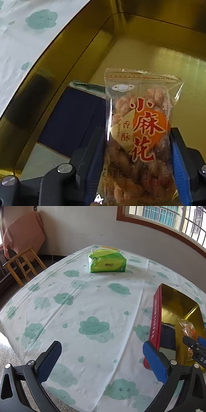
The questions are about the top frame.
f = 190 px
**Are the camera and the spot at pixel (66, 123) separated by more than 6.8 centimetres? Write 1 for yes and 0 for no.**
1

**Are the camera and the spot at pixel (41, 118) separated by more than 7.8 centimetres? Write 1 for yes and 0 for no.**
1

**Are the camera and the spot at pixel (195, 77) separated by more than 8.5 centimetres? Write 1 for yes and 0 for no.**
1

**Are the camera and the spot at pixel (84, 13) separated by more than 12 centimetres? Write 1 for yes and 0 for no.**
1

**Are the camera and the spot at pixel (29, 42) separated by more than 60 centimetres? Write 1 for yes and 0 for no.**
0

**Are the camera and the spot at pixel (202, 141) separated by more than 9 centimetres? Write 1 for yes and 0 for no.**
1

